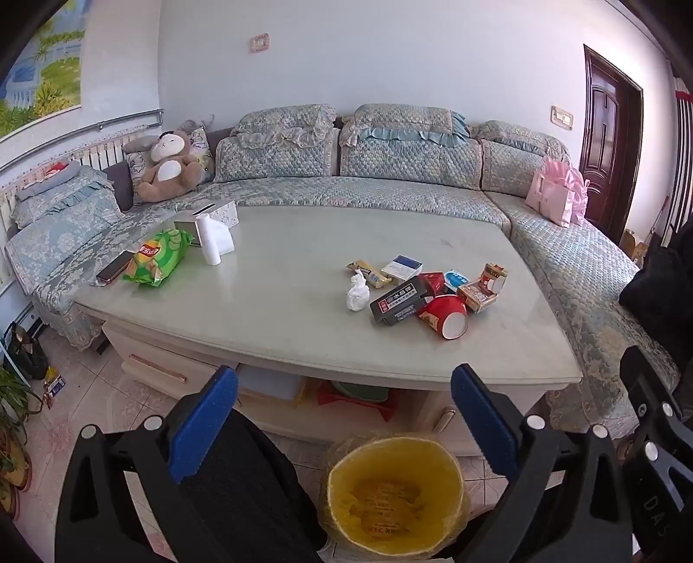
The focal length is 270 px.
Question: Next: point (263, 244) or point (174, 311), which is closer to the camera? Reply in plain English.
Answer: When point (263, 244) and point (174, 311) are compared by distance to the camera, the closer is point (174, 311).

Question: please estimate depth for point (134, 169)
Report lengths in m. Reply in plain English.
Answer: The camera depth at point (134, 169) is 1.491 meters.

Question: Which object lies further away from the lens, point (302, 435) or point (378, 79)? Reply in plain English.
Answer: Comparing point (378, 79) and point (302, 435), the more distant object is point (378, 79).

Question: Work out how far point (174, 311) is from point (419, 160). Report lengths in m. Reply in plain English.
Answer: In the real scene, point (174, 311) and point (419, 160) are separated by 1.544 meters, point to point.

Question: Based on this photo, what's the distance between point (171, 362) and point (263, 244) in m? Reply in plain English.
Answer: The 3D distance between point (171, 362) and point (263, 244) comes to 0.437 meters.

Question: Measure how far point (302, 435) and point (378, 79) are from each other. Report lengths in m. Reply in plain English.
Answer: The vector from point (302, 435) to point (378, 79) has a length of 2.154 meters.

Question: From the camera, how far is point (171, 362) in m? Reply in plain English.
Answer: In camera coordinates, point (171, 362) has a depth of 0.626 meters.

